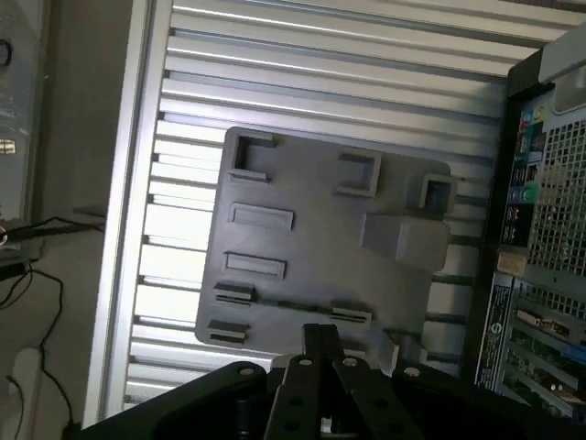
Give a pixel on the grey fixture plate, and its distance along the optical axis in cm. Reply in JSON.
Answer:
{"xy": [321, 229], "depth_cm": 34.1}

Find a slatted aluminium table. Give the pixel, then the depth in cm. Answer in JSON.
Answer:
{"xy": [321, 73], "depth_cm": 34.7}

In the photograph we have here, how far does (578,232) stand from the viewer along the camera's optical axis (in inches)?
9.77

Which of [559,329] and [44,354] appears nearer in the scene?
[559,329]

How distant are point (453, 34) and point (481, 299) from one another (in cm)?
25.7

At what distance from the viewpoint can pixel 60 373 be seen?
1229mm

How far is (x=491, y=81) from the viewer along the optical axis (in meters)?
0.35

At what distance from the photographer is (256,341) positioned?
0.34 m

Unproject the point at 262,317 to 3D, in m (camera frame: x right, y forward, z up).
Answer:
(-0.029, 0.344, -0.089)

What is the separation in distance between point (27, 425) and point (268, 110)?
4.860 ft

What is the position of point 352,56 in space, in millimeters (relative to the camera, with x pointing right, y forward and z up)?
(59, 347, 162)

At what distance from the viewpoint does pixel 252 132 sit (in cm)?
30.3

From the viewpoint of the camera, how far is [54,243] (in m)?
1.21

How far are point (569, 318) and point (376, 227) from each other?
0.15 meters

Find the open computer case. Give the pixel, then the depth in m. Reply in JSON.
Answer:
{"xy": [541, 274], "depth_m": 0.277}

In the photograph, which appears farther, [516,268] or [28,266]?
[28,266]

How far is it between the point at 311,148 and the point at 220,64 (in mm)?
121

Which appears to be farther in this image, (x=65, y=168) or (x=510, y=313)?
(x=65, y=168)

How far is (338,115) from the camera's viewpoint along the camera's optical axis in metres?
0.35

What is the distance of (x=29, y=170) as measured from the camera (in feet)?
3.60

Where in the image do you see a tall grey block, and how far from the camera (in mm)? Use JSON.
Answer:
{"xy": [403, 239], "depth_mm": 207}
